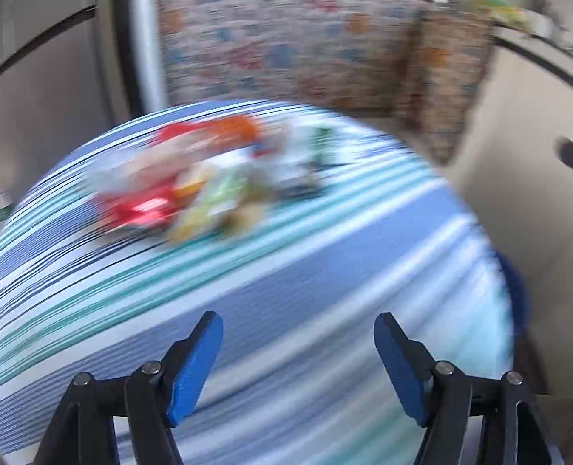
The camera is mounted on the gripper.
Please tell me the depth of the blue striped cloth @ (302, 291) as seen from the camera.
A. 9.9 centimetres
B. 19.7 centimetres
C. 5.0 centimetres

B. 19.7 centimetres

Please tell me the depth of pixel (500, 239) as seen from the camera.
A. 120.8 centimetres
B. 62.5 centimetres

B. 62.5 centimetres

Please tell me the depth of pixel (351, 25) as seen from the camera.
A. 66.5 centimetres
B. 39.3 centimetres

A. 66.5 centimetres

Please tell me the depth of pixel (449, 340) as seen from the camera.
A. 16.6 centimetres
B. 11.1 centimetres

A. 16.6 centimetres

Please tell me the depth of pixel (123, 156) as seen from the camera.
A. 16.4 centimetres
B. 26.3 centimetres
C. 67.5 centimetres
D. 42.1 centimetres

B. 26.3 centimetres

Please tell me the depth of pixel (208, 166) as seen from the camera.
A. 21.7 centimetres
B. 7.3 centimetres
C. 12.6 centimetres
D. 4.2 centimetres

A. 21.7 centimetres

